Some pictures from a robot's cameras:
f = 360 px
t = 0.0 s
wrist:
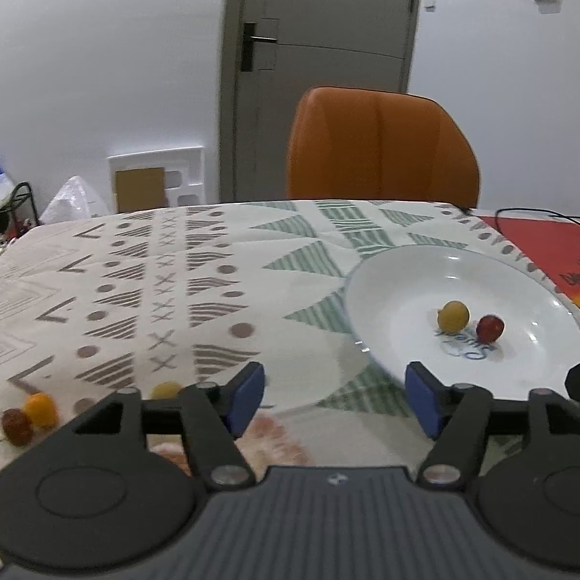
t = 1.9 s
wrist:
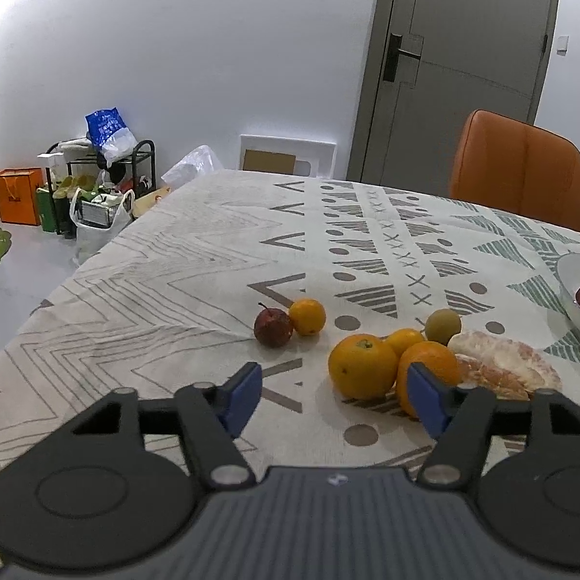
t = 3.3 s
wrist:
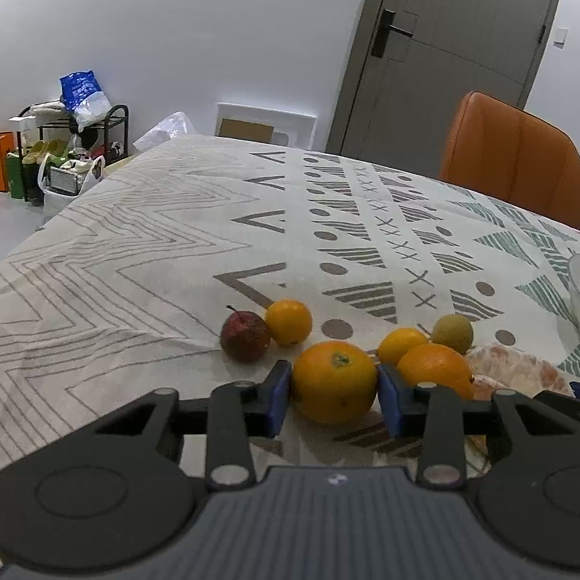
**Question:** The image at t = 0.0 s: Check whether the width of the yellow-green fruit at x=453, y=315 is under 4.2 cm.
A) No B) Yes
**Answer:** B)

